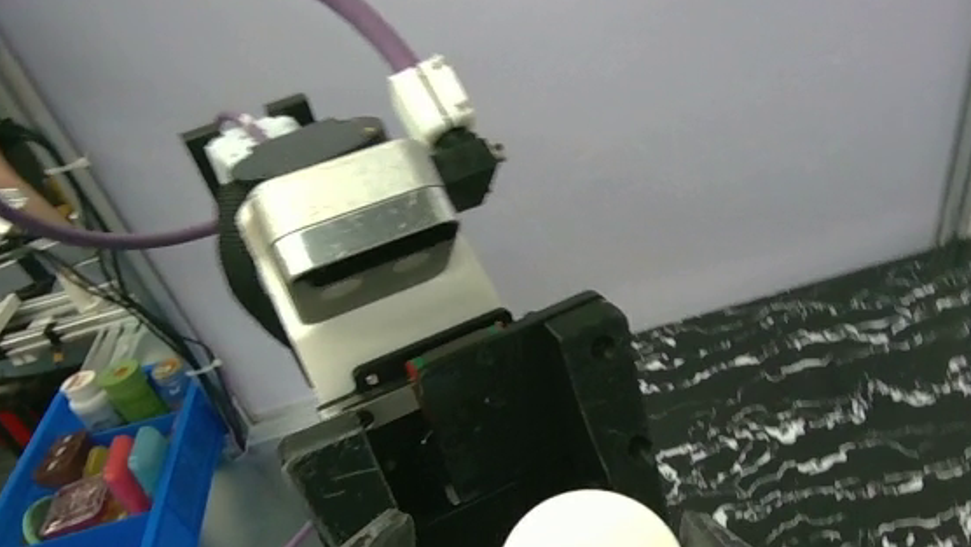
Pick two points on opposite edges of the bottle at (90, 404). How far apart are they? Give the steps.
True span ≈ 6.4 cm
Edges: (74, 376), (104, 429)
Apparent span = √((104 − 74)² + (429 − 376)²) = 61 px
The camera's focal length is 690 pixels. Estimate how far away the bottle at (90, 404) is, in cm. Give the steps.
Depth = focal length × true span / apparent span = 690 × 6.4 / 61 = 72.4 cm
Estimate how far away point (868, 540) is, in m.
0.59
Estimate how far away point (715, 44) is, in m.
0.76
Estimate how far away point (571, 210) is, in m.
0.84
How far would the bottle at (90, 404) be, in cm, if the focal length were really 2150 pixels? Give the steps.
Depth = focal length × true span / apparent span = 2150 × 6.4 / 61 = 225.6 cm
